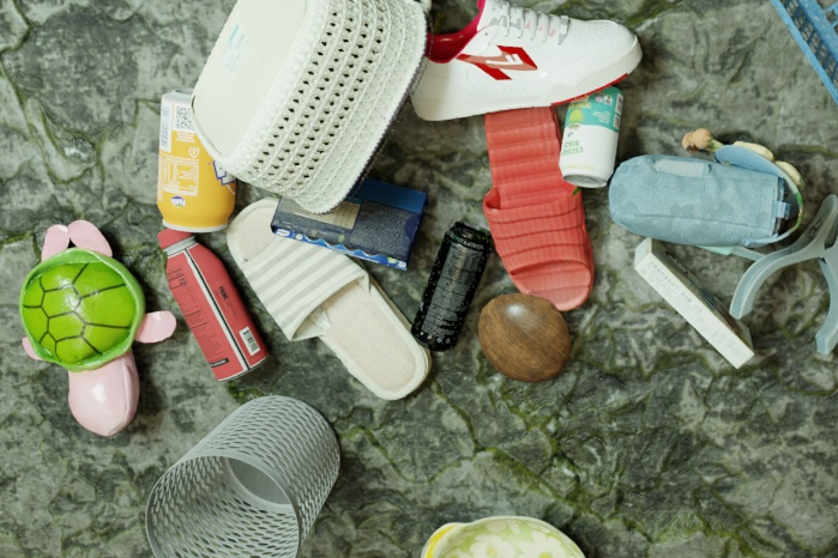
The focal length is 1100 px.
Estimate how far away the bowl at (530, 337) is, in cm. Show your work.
Edge pixels: (478, 337), (571, 337)
Actual span parallel to the image plane ≈ 9.9 cm
Apparent span = 571 - 478 = 93 px
Depth = focal length * actual span / apparent span = 1100 * 9.9 / 93 = 117.1 cm
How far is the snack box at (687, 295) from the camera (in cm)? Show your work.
Edge pixels: (637, 246), (751, 359)
Actual span parallel to the image plane ≈ 16.5 cm
Apparent span = sqrt((751 - 637)^2 + (359 - 246)^2) = 161 px
Depth = focal length * actual span / apparent span = 1100 * 16.5 / 161 = 112.7 cm
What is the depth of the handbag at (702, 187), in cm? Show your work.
Edge pixels: (613, 173), (801, 212)
Actual span parallel to the image plane ≈ 19.2 cm
Apparent span = sqrt((801 - 613)^2 + (212 - 173)^2) = 192 px
Depth = focal length * actual span / apparent span = 1100 * 19.2 / 192 = 110.0 cm
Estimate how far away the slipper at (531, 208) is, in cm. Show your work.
Edge pixels: (518, 109), (558, 309)
Actual span parallel to the image plane ≈ 21.3 cm
Apparent span = sqrt((558 - 518)^2 + (309 - 109)^2) = 204 px
Depth = focal length * actual span / apparent span = 1100 * 21.3 / 204 = 114.9 cm
